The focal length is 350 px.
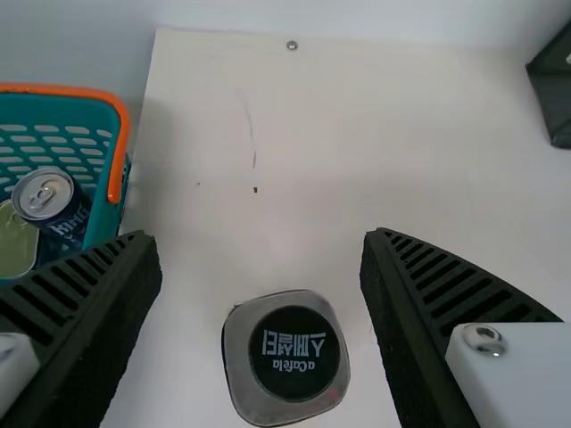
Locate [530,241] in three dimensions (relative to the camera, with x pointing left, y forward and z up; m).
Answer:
(-0.253, 0.356, -0.034)

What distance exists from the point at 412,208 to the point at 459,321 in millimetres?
301

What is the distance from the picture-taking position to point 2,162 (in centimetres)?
41.6

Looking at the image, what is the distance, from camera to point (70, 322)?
7.7 cm

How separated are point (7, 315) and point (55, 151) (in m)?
0.402

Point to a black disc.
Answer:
(294, 355)

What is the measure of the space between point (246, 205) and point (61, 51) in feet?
1.154

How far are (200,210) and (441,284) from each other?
287 millimetres

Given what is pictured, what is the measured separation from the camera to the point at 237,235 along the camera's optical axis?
13.31 inches

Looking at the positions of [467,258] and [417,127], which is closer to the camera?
[467,258]

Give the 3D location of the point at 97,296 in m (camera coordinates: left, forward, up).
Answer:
(0.046, 0.086, -0.022)

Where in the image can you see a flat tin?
(13, 240)

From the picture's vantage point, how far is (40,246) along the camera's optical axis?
0.414m

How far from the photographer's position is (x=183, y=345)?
0.972ft

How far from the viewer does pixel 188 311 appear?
0.307 metres

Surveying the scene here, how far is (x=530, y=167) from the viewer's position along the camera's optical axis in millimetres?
392

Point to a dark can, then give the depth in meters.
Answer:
[53, 206], 0.323 meters

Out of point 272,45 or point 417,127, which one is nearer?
point 417,127

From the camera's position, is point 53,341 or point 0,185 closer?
point 53,341

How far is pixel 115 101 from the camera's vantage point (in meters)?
0.328
